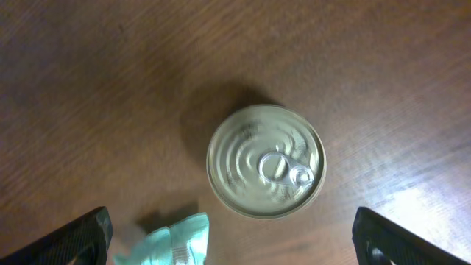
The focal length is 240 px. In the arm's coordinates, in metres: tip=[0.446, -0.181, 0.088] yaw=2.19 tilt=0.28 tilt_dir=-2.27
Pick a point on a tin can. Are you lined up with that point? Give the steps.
Tin can: pixel (266, 159)
Where the gripper would land: (240, 170)
Offset right in the image ~ 0.016 m
Offset up in the image ~ 0.008 m
Image right, in the arm's axes = (cos(yaw), sin(yaw)) = (cos(2.19), sin(2.19)) = (-0.580, 0.814)
Image up, in the arm's axes = (-sin(yaw), cos(yaw)) = (-0.814, -0.580)
Move = offset right * image right + offset up * image up = 0.016 * (-0.580, 0.814) + 0.008 * (-0.814, -0.580) = (-0.016, 0.008) m
Goal = tip + move = (0.446, -0.181) + (-0.016, 0.008) = (0.430, -0.173) m
Length of the move = sqrt((-0.016)**2 + 0.008**2) = 0.018 m
Lined up (within 0.02 m)? 0.018 < 0.02, so yes
